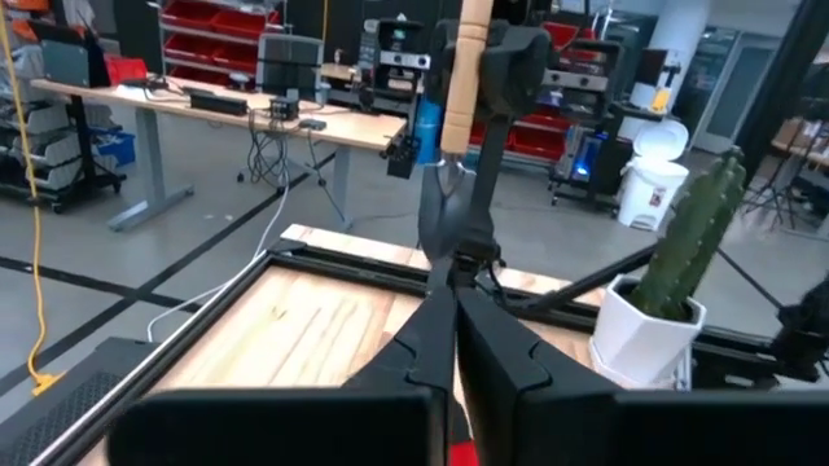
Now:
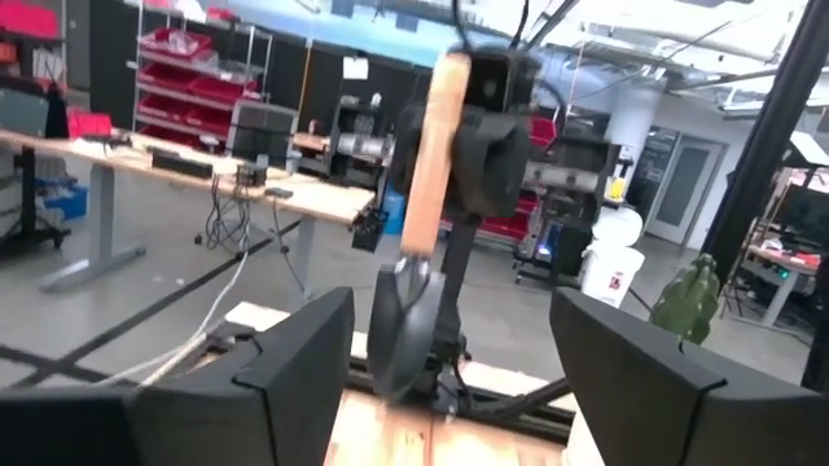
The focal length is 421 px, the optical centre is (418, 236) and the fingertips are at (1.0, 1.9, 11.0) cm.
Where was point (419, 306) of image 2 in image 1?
[457, 193]
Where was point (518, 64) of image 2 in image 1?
out of view
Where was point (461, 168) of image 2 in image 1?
[488, 77]
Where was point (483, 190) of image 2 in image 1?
[507, 95]
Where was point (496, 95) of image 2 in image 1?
[520, 4]
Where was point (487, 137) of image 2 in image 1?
[511, 48]
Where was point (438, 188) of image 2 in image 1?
[470, 99]
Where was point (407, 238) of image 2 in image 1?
[444, 144]
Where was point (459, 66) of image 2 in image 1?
out of view
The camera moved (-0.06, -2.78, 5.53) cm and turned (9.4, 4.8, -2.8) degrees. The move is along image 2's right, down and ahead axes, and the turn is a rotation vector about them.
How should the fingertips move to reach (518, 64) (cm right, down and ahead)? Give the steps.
In image 1: out of view, so can't triangulate
Estimated depth ≈ 28.3 cm
Right of the camera ≈ 6.8 cm
Down from the camera ≈ -11.7 cm
Offset = (right, down, depth) - fingertips = (6.8, -11.7, 28.3) - (1.0, 1.9, 11.0) = (5.8, -13.6, 17.3) cm
Between the fingers? no
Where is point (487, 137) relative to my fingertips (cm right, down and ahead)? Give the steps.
In image 1: (511, 48)
Lens distortion: too large to triangulate
Estimated depth ≈ 23.4 cm
Right of the camera = (x - centre x) * depth / focal length = (487 - 418) * 23.4 / 421 = 3.8 cm
Down from the camera = (y - centre y) * depth / focal length = (137 - 236) * 23.4 / 421 = -5.5 cm
Offset = (right, down, depth) - fingertips = (3.8, -5.5, 23.4) - (1.0, 1.9, 11.0) = (2.8, -7.4, 12.4) cm
Between the fingers? no
